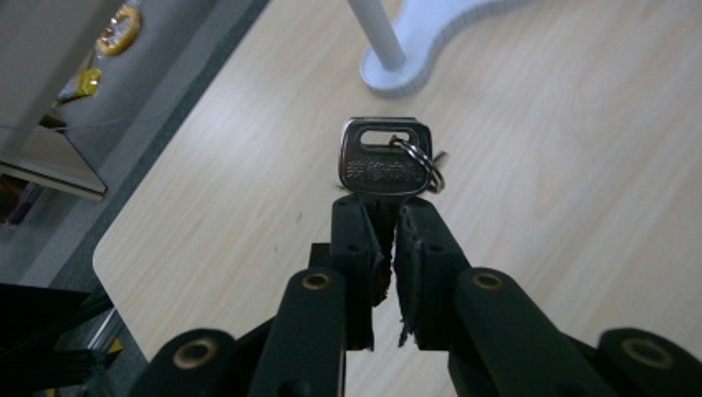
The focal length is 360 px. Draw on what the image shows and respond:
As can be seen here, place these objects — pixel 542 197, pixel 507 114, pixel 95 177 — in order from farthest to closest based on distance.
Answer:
pixel 95 177, pixel 507 114, pixel 542 197

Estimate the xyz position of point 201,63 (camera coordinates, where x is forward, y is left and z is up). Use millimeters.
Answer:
(1541, 646, 584)

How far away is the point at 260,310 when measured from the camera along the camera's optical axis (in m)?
0.29

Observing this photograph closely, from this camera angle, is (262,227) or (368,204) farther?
(262,227)

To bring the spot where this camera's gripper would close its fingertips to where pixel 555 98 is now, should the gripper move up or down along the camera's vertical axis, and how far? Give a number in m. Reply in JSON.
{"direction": "up", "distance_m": 0.078}

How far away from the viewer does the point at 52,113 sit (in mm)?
1827

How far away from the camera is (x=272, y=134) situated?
13.66 inches

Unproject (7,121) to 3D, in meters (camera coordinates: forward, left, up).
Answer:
(1.165, 1.121, 0.253)

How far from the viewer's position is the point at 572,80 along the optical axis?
25.1 cm

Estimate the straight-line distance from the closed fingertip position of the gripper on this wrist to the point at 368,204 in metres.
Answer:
0.008

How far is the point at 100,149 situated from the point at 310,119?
67.94 inches

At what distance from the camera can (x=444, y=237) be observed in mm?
85

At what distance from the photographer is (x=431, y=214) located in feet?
0.32

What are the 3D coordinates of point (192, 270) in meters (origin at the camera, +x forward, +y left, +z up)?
(0.336, 0.148, -0.067)

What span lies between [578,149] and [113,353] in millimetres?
1385

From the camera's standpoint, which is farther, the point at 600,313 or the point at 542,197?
the point at 542,197

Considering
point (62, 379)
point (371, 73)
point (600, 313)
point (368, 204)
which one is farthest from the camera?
point (62, 379)

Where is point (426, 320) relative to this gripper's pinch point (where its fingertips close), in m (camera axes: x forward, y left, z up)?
(-0.034, -0.007, -0.019)

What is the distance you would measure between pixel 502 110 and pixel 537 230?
93mm

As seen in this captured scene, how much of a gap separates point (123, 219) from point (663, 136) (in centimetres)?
48.7

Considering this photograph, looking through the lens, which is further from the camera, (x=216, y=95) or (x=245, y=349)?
(x=216, y=95)

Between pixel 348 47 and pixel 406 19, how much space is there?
63 millimetres

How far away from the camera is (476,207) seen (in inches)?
9.87

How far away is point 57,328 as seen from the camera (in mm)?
1084

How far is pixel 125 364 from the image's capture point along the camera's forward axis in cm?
111.6

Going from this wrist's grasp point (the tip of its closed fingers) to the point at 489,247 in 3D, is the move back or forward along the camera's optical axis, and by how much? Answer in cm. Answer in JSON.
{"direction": "forward", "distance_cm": 12.6}

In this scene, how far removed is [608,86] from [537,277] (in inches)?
5.43
